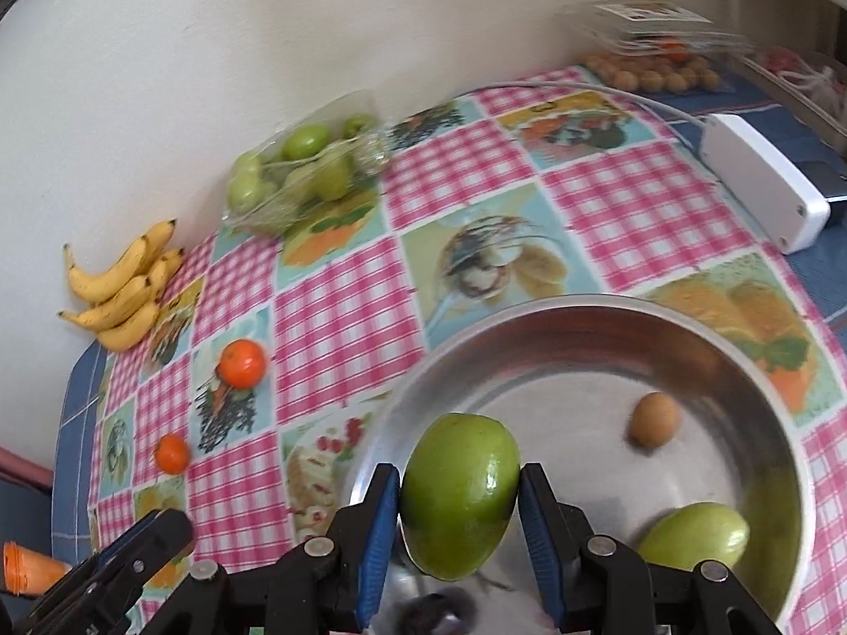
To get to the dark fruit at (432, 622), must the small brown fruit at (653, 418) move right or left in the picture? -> left
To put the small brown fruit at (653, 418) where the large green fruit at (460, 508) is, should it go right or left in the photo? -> left
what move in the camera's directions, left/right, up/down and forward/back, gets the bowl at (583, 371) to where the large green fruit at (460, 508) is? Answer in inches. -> left 2.7, down 1.5 and back 4.0
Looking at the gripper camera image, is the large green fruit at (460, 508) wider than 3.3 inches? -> No
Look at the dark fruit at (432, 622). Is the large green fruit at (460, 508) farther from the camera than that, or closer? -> closer
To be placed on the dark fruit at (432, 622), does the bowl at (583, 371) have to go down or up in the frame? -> down
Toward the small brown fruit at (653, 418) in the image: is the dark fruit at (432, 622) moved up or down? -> up
